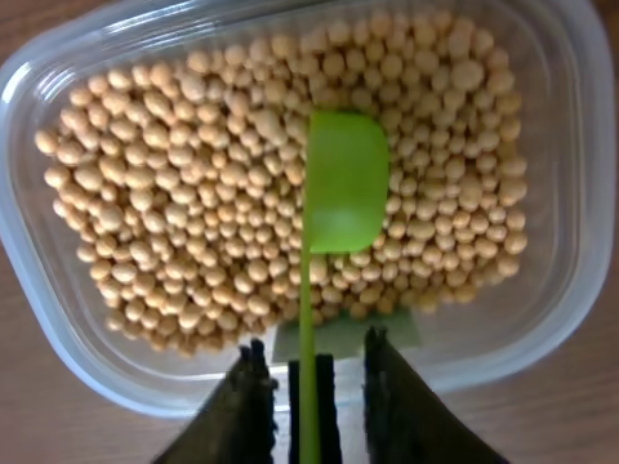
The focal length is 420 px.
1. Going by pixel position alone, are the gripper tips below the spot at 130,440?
No.
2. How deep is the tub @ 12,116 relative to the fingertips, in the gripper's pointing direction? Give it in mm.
38 mm.
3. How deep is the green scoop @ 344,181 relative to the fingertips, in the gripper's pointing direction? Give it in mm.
41 mm.
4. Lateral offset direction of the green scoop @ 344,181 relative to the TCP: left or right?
Right.
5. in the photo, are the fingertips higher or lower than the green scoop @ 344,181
Lower.
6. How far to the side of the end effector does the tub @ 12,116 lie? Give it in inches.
Left by 3.0 in.
